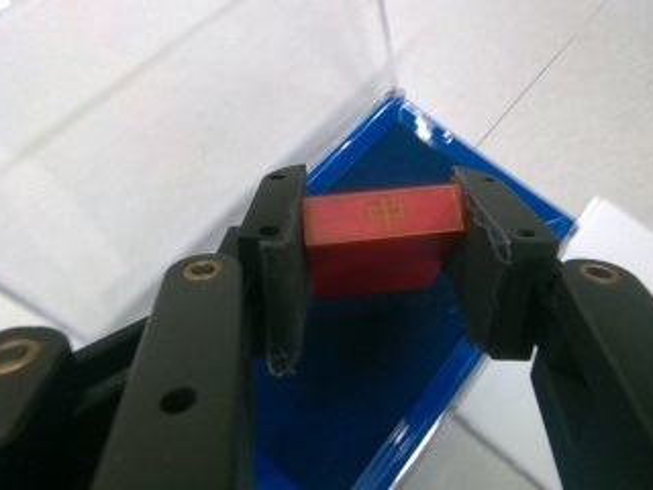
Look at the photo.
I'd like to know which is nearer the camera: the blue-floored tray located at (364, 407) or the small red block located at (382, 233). small red block
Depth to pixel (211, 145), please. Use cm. 18.0
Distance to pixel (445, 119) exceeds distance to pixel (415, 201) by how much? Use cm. 8.8
